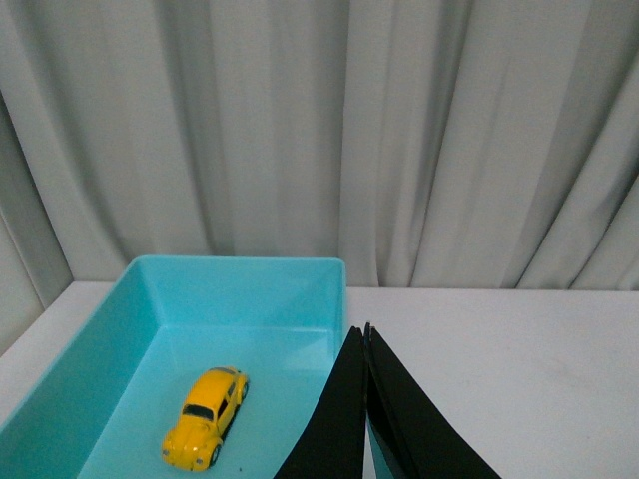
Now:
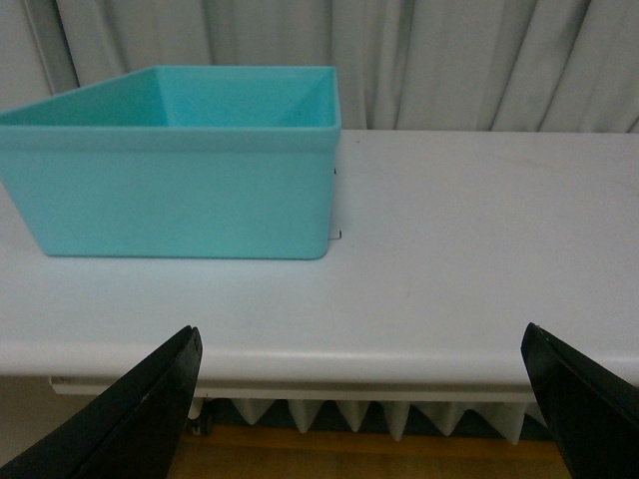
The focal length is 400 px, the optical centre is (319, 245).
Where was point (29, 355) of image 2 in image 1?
out of view
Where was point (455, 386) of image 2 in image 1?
out of view
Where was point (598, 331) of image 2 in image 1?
out of view
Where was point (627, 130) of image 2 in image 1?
out of view
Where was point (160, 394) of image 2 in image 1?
on the gripper
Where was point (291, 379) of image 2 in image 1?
out of view
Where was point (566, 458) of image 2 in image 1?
on the gripper
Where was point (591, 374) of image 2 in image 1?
on the gripper
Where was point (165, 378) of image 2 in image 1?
on the gripper
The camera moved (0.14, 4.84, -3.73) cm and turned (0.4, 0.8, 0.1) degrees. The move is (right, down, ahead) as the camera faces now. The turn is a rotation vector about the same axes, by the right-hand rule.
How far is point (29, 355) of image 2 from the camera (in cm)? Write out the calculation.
Same point in image 1: out of view, so can't triangulate
Depth ~ 26.2 cm
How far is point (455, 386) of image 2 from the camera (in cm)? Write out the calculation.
Same point in image 1: out of view, so can't triangulate
Depth ~ 26.7 cm
